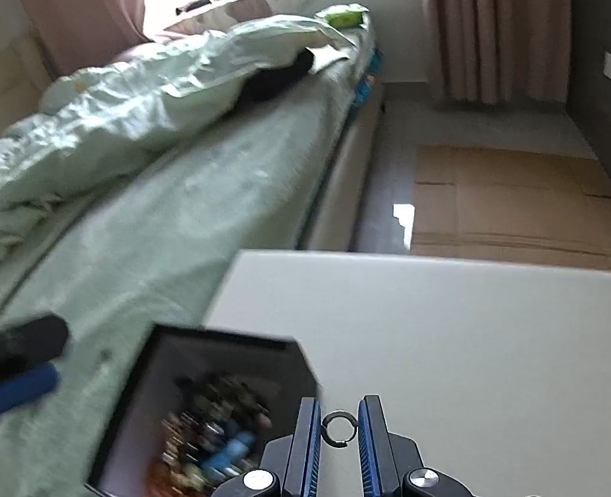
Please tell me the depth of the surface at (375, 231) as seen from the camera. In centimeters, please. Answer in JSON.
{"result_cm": 94.6}
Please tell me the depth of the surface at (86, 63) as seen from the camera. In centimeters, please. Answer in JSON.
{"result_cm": 154.8}
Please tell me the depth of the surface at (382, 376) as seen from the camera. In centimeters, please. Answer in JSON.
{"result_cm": 21.2}
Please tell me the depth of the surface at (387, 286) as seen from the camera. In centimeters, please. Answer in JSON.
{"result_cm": 26.1}
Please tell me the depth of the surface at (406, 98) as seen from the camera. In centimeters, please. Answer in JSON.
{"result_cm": 148.7}
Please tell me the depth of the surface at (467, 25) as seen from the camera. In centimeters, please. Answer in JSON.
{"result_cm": 107.3}
